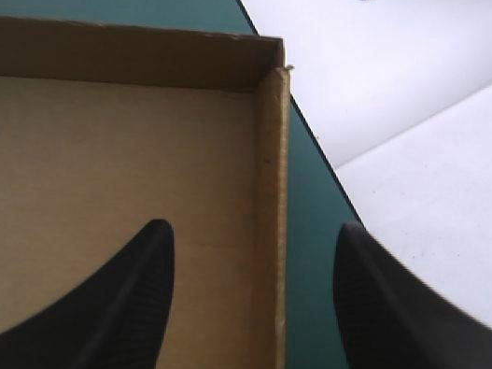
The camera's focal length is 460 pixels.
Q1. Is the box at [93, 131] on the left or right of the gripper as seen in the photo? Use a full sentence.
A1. Horizontally, the box at [93, 131] is offset from the gripper to the left.

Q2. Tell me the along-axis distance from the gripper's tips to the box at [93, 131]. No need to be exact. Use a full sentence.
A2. Depth-wise, along the approach, the box at [93, 131] lies in front of the fingers by 6 in.

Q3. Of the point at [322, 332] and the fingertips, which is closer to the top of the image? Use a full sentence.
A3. The fingertips are closer to the top edge than the point at [322, 332].

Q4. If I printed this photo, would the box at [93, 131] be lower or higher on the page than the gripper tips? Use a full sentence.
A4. The box at [93, 131] is higher in the photo.

